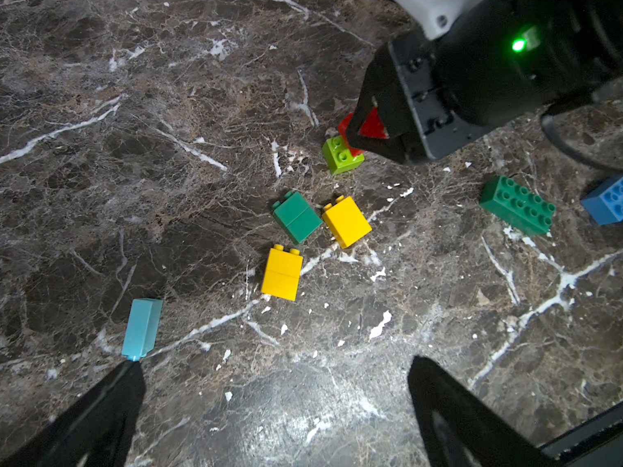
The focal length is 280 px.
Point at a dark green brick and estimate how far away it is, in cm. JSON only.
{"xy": [296, 217], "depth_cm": 26.6}
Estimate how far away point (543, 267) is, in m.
0.296
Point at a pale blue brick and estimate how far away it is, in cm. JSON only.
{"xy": [141, 329], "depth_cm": 21.4}
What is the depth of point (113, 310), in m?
0.244
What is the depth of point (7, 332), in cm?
23.2
